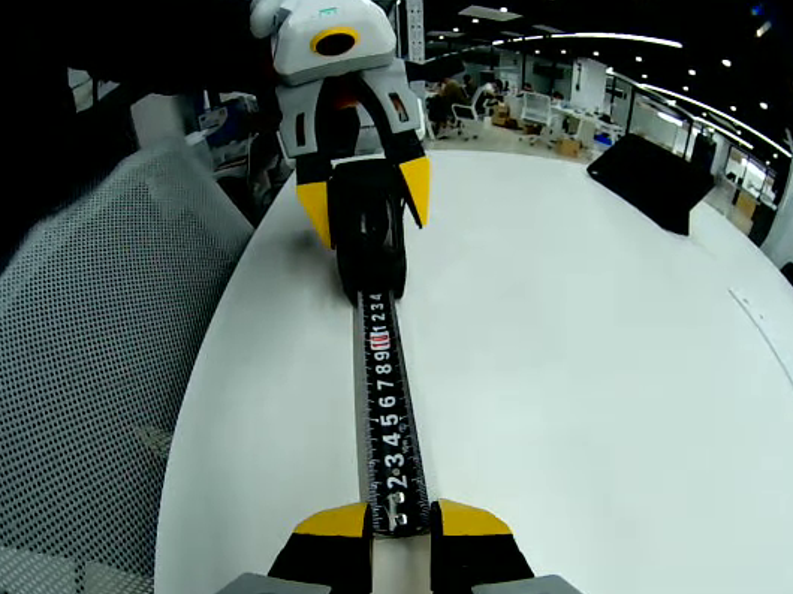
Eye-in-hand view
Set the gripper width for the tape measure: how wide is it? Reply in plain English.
The true width of the tape measure is 0.023m.
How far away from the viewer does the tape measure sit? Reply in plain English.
The depth of the tape measure is 0.113m.
